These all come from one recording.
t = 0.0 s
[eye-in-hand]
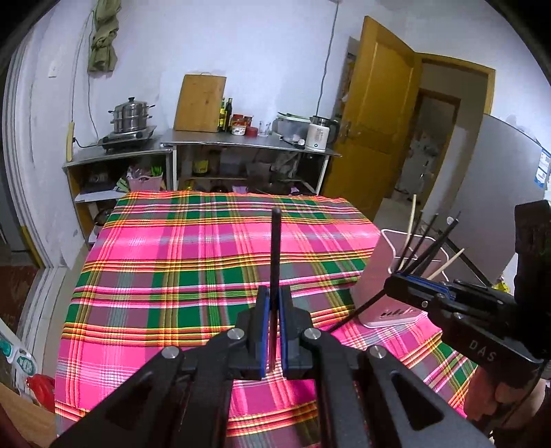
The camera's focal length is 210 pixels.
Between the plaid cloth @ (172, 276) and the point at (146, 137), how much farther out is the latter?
~0.584m
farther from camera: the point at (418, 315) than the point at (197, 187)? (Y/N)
N
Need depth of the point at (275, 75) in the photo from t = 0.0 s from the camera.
~1.276m
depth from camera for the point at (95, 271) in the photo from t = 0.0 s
~0.284m
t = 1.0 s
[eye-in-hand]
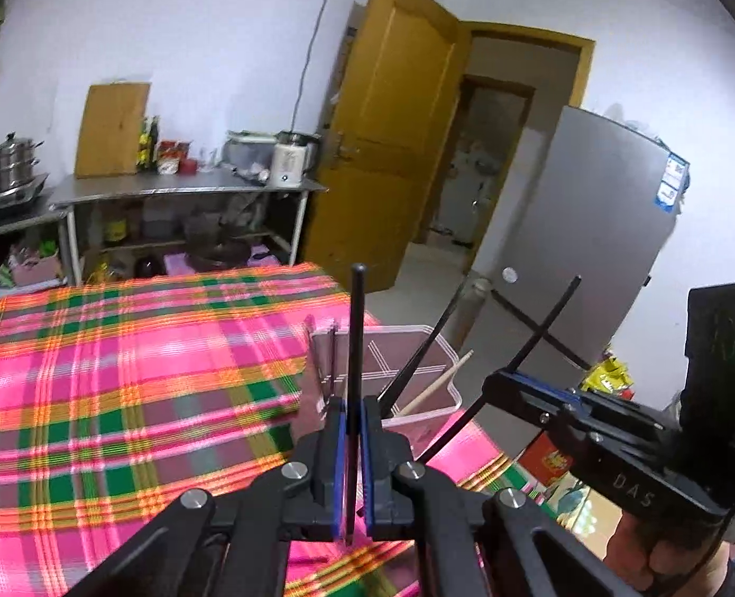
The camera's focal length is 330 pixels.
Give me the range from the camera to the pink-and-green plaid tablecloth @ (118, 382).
~0.309m
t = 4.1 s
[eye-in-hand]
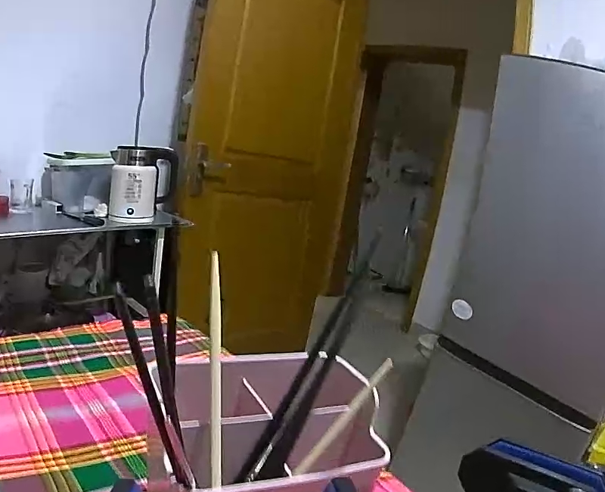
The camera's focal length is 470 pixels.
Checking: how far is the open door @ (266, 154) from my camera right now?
~1.785m
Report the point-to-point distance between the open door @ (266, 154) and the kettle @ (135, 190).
~0.609m
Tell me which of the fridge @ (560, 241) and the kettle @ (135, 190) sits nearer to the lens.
The fridge
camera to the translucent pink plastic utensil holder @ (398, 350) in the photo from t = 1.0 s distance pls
~0.356m
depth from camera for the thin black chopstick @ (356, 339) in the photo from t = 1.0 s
~0.099m
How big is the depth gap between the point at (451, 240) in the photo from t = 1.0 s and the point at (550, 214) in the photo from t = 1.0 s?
~2.907m
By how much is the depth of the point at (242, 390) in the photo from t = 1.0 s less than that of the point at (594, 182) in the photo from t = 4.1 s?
0.510m
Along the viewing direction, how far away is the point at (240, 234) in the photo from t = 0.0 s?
~0.451m
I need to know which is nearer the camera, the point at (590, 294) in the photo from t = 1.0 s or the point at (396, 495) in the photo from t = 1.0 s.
The point at (396, 495) in the photo from t = 1.0 s
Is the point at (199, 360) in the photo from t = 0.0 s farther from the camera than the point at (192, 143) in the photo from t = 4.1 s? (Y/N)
N
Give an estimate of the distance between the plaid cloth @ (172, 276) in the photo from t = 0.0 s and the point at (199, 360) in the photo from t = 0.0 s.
~0.304m
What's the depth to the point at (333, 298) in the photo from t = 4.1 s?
~3.506m
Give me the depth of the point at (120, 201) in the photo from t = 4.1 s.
~1.323m
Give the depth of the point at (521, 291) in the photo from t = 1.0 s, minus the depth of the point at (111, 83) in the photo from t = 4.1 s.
-0.544m
